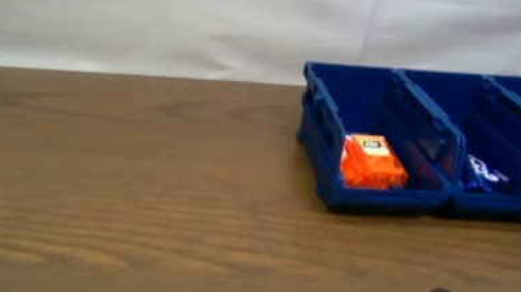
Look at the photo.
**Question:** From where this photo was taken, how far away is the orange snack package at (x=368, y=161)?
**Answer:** ~38.3 cm

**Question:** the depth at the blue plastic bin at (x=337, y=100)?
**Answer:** ~47.1 cm

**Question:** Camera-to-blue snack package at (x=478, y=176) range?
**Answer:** ~38.4 cm

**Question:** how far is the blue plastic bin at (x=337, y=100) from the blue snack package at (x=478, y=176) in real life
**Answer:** ~15.2 cm

